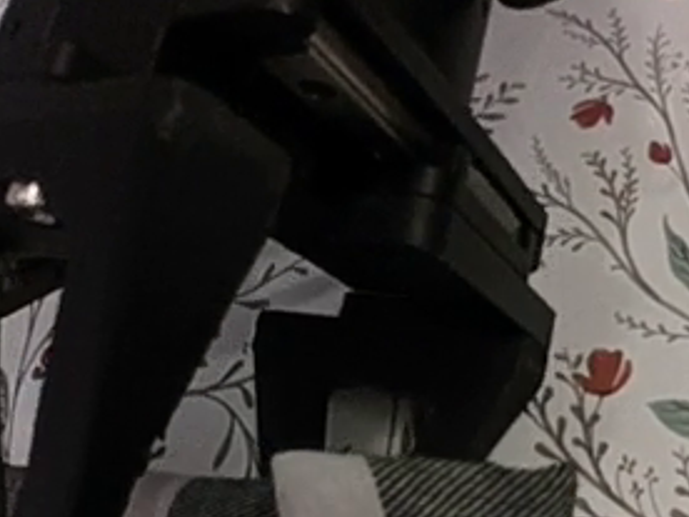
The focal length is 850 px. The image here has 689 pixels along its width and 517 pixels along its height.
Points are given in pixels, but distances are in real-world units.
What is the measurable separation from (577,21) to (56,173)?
0.202m

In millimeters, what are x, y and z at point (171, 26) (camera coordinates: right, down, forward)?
(-22, -30, 105)

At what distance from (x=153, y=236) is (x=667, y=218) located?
152 millimetres

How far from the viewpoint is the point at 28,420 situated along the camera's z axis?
0.807 feet

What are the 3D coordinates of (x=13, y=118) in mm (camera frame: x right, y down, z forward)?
(-40, -17, 96)

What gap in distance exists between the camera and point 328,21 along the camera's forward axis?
0.339 feet

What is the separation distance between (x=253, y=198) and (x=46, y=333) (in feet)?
0.639

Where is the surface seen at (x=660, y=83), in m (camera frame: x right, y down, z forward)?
(0.088, -0.051, 0.226)

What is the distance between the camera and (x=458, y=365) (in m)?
0.171

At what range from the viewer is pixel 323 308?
0.225 metres

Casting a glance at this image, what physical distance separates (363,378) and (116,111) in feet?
0.348

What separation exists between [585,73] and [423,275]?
12.7cm

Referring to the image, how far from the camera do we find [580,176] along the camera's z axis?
8.56 inches

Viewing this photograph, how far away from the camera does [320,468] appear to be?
0.300ft

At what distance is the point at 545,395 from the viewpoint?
0.186 meters

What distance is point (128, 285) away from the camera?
3.38 inches

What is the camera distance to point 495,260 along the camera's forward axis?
5.74 inches

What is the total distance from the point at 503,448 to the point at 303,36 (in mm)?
114
